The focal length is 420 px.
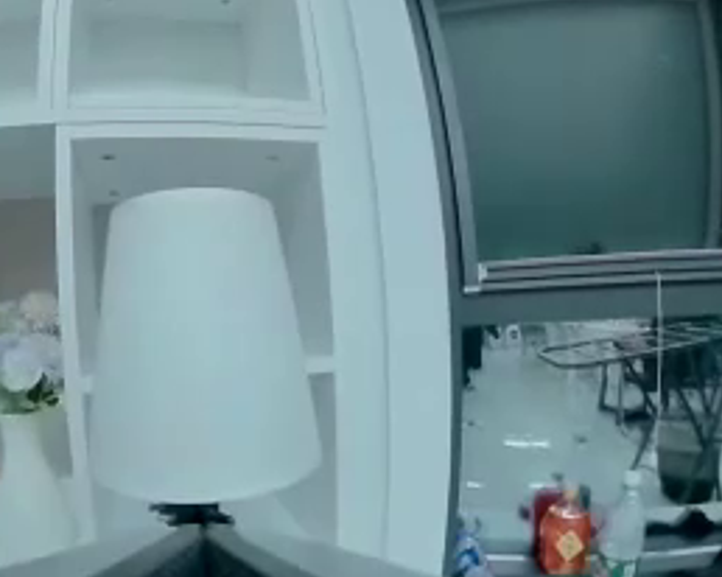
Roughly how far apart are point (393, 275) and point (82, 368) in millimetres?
464

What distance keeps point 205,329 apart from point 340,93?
57.2 cm

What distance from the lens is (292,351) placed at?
0.25 meters

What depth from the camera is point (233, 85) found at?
641mm

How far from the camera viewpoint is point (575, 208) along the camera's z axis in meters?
0.96

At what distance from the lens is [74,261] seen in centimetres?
31.7

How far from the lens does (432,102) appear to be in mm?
923

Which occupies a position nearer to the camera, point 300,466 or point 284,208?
point 300,466

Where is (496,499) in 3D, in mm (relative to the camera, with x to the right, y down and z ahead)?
(376, 530, 1059)

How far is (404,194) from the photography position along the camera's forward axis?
0.67m

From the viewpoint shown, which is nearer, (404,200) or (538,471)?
(404,200)

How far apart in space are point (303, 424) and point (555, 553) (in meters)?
0.95

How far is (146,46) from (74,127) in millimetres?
365

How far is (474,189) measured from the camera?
37.72 inches

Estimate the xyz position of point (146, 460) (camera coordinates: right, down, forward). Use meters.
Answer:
(-0.108, 0.091, 0.189)

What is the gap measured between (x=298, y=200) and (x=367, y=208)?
186 mm

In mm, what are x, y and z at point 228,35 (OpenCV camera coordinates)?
(-198, -437, 645)

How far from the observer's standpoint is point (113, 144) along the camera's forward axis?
35.4 cm

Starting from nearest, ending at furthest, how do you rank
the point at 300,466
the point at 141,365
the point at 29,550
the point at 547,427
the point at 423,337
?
the point at 141,365, the point at 300,466, the point at 29,550, the point at 423,337, the point at 547,427

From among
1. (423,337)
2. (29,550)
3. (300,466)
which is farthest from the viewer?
(423,337)

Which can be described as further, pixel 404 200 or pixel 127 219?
pixel 404 200

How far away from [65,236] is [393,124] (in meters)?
0.52

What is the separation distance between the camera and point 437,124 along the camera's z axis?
918 mm
